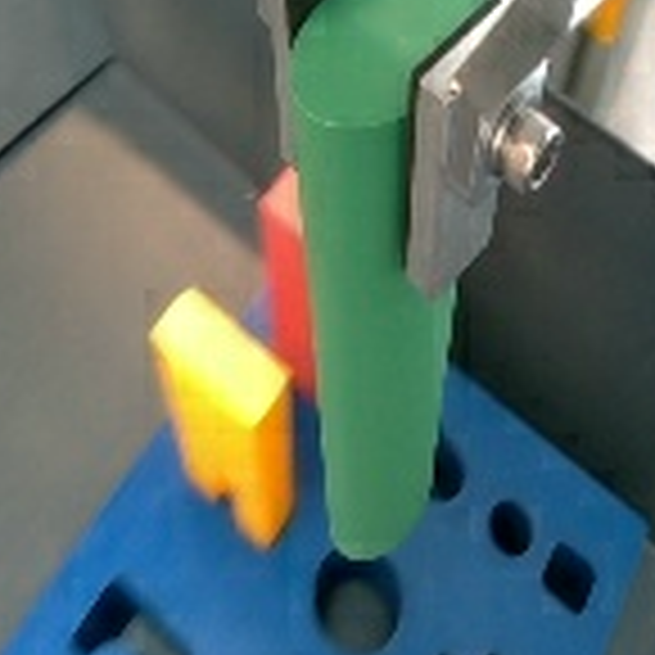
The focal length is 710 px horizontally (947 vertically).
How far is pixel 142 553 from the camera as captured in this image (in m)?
0.35

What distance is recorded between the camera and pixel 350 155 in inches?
4.90

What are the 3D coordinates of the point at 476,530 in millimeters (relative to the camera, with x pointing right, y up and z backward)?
(76, -77, -355)

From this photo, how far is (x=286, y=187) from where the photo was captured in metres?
0.31

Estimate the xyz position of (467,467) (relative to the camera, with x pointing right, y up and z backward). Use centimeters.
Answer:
(7.4, -5.5, -36.8)

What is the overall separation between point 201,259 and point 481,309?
0.19m

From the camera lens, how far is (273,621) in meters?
0.34

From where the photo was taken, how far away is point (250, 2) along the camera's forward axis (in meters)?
0.44

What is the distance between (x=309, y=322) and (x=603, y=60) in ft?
0.64

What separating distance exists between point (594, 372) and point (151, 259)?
0.29m

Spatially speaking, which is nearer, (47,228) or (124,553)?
(124,553)

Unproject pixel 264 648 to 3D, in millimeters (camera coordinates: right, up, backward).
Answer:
(-29, -112, -329)

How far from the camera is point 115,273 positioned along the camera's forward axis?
18.67 inches

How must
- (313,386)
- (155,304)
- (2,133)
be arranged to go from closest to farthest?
(313,386) → (155,304) → (2,133)

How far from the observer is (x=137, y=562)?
0.34 m

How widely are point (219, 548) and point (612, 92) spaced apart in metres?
0.29

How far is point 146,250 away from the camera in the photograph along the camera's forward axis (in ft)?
1.58

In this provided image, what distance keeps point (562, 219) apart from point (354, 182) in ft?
0.88

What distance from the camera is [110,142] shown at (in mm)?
521

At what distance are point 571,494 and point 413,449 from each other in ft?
0.66

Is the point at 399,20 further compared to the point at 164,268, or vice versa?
the point at 164,268

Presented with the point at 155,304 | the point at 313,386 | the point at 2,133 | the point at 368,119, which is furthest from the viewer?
the point at 2,133
